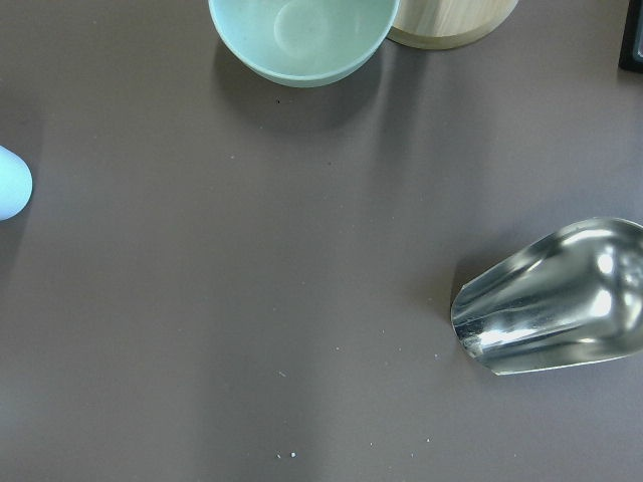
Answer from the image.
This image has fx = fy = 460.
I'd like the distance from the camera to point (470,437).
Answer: 35.1 centimeters from the camera.
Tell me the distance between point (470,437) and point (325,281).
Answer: Around 16.1 centimeters, point to point.
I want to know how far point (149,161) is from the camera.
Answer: 37.6 centimeters from the camera.
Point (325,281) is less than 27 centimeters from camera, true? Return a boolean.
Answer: false
